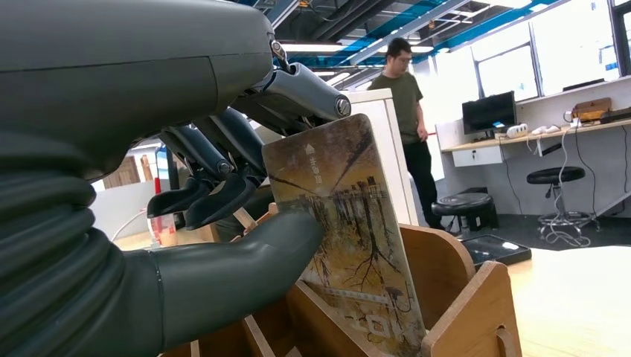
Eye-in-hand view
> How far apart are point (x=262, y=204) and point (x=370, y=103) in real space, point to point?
roughly 11 in
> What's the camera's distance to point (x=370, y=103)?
roughly 20 in
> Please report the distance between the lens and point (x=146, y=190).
roughly 59 in
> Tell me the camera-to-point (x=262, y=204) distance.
roughly 25 in
